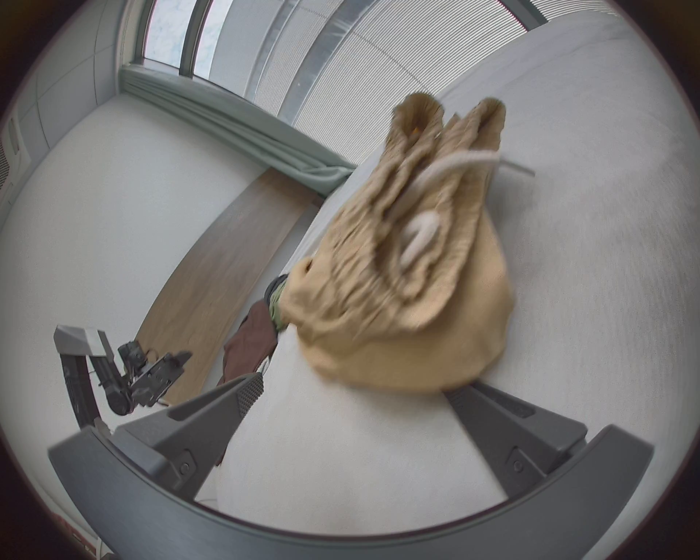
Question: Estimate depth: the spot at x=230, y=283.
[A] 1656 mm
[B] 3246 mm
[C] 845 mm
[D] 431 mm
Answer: C

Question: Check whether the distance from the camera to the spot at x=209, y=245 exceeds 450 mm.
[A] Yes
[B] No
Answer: A

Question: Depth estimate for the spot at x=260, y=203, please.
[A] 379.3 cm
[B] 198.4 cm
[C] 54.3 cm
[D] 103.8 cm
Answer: D

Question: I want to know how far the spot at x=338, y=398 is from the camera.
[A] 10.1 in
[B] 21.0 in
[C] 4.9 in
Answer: C

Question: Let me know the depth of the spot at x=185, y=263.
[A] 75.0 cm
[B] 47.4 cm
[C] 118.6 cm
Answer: A

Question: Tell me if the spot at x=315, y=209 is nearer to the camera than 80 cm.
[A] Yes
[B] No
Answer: B

